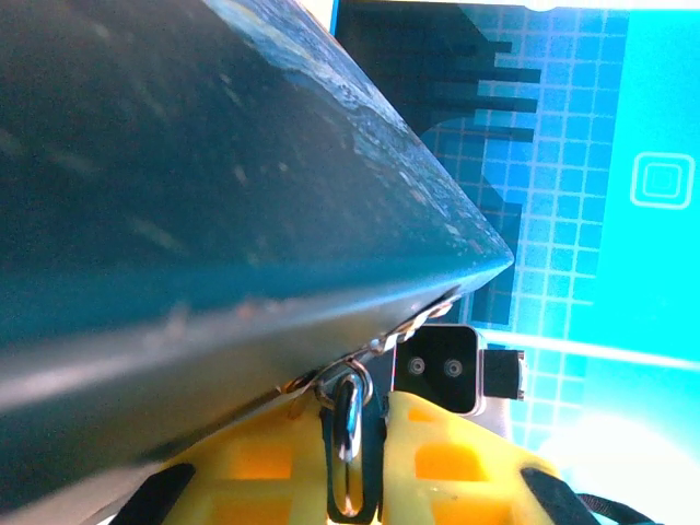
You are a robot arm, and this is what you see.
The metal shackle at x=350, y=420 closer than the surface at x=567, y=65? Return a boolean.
true
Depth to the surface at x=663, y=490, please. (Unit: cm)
Estimated at 57.0cm.
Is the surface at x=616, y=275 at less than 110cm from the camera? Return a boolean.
true
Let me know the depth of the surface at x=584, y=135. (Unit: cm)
I'd estimate 59.6cm.
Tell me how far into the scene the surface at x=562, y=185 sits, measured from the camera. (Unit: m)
The surface at x=562, y=185 sits about 0.599m away.
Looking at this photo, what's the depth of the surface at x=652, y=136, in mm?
Estimated at 582mm.
